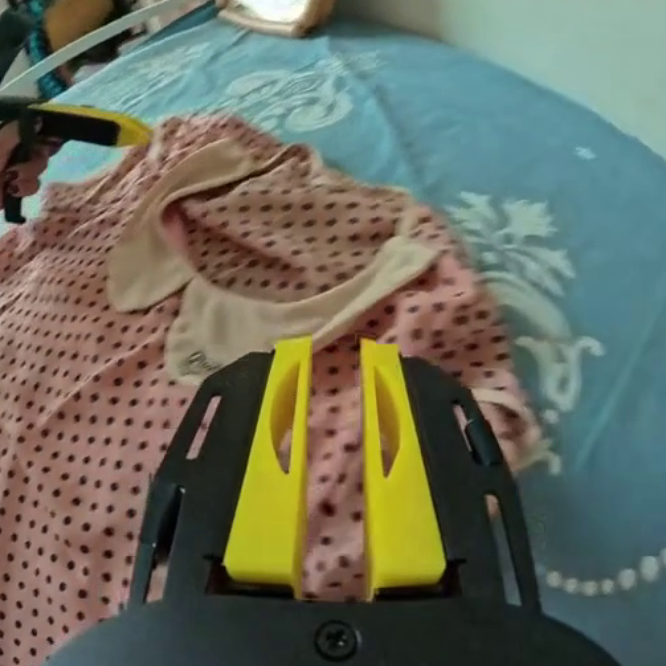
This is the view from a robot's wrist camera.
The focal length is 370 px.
the spot at pixel (444, 280) or the spot at pixel (645, 186) in front: The spot at pixel (444, 280).
proximity winner the spot at pixel (539, 375) vs the spot at pixel (419, 179): The spot at pixel (539, 375).
depth reading for the spot at pixel (245, 290): 13.6 inches.
depth to the spot at pixel (611, 521): 8.6 inches.
